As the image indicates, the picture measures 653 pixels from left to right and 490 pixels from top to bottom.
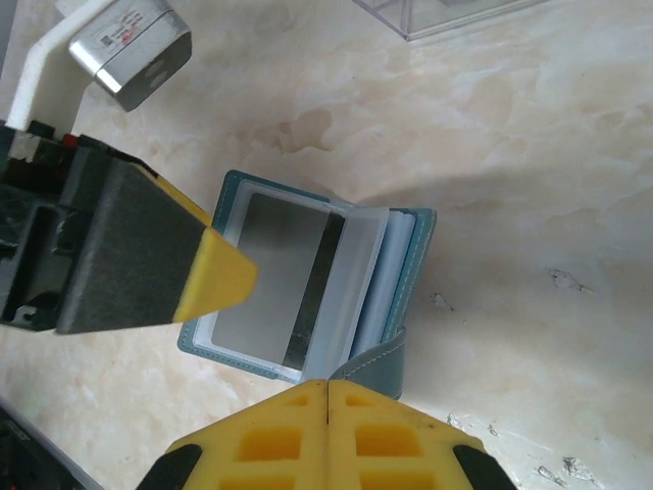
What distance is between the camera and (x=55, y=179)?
14.7 centimetres

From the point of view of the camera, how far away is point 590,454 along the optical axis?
15.1 cm

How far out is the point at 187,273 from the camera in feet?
0.457

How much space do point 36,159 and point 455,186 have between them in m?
0.170

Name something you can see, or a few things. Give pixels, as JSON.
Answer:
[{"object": "clear tray", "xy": [449, 12]}]

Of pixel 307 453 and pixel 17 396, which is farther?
pixel 17 396

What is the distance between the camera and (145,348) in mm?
297

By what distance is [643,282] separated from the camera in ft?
0.491

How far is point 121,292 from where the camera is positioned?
131 millimetres

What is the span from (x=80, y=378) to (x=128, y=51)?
0.975 ft

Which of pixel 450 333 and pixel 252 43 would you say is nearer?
pixel 450 333

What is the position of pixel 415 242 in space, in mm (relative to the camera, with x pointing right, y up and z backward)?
(37, 3, -166)

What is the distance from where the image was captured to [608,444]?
0.149 m

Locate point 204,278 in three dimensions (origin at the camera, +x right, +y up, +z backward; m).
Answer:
(-0.043, -0.010, -0.143)

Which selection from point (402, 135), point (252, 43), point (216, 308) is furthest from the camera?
point (252, 43)

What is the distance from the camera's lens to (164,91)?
12.82 inches

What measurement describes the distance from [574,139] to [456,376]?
4.49 inches

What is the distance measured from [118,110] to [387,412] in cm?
37.9
